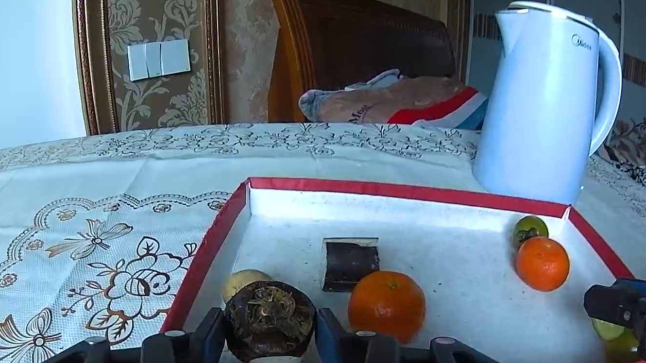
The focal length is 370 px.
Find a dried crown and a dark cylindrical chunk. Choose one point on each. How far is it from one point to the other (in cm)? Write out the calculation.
Dried crown: pixel (270, 325), depth: about 13.7 cm
Dark cylindrical chunk: pixel (350, 263), depth: about 20.7 cm
Difference in the image plane: about 5.0 cm
Depth difference = 20.7 - 13.7 = 7.0 cm
Straight-line distance = sqrt(difference in the image plane^2 + depth difference^2) = sqrt(5.0^2 + 7.0^2) = 8.6 cm
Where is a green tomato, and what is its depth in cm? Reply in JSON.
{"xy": [530, 229], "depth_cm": 23.6}
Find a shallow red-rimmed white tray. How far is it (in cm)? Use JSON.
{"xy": [410, 190], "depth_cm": 28.3}
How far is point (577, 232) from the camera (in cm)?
24.6
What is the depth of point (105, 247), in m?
0.272
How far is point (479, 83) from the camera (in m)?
2.960
